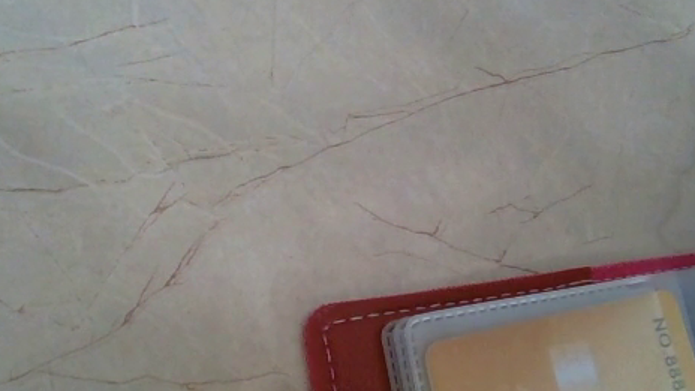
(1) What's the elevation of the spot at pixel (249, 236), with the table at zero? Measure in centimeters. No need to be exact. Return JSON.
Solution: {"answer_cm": 0}
